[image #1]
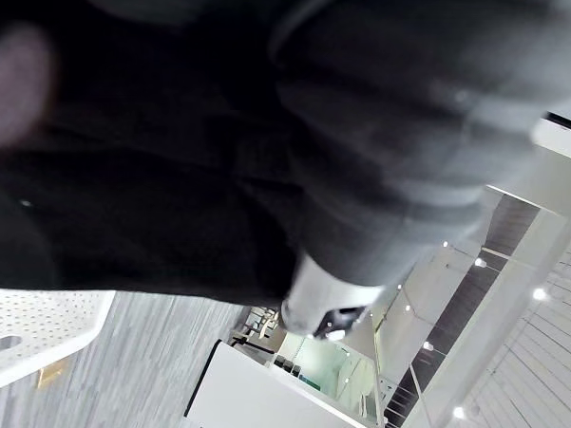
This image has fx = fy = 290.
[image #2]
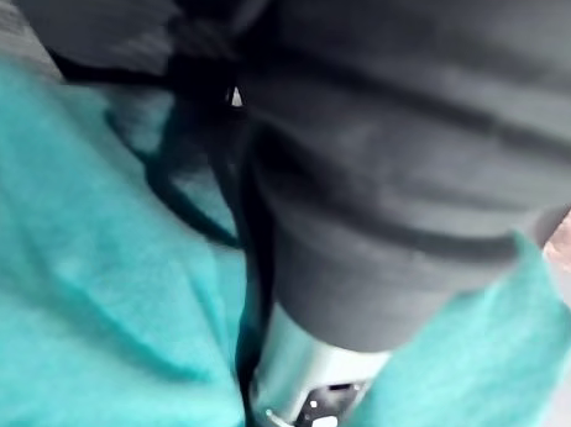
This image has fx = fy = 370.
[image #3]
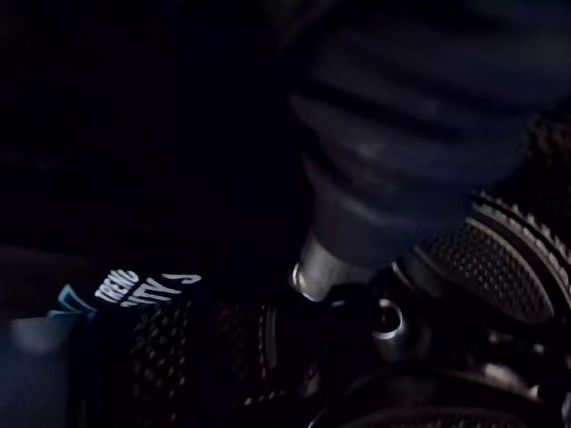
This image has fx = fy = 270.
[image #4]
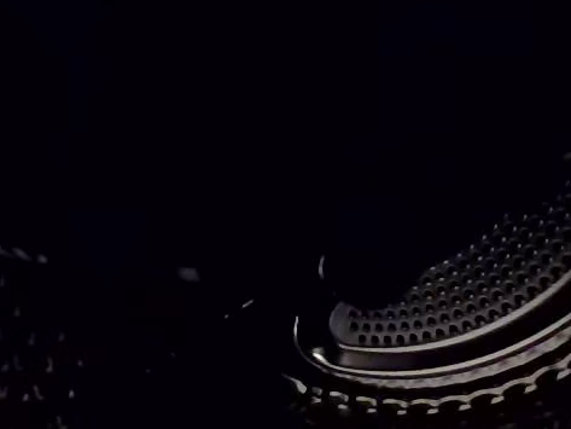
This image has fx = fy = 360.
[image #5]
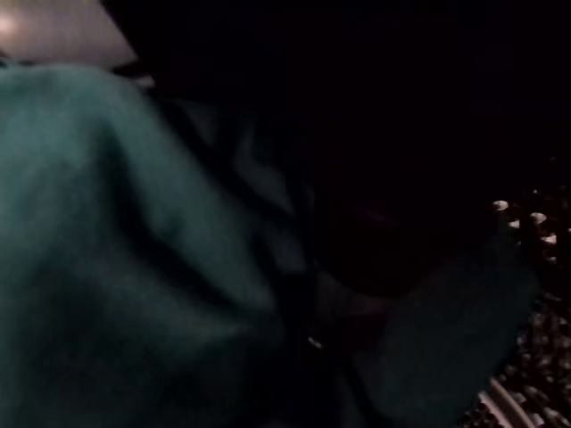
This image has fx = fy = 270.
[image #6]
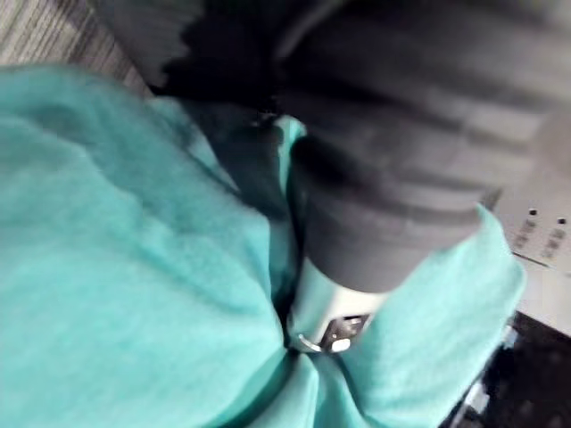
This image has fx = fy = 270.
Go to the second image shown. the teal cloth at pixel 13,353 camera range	57 mm
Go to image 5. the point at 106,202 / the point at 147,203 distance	9 mm
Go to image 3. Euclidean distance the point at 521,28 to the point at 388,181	33 mm
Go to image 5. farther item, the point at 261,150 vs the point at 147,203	The point at 261,150
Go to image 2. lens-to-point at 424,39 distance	48 mm
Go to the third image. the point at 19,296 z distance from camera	106 mm
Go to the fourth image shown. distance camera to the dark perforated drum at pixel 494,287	413 mm
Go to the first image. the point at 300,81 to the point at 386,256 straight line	42 mm
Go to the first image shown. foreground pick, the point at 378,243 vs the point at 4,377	The point at 378,243
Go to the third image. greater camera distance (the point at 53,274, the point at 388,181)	The point at 53,274
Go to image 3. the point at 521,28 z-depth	40 mm
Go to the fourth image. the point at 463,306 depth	425 mm
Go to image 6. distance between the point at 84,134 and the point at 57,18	615 mm
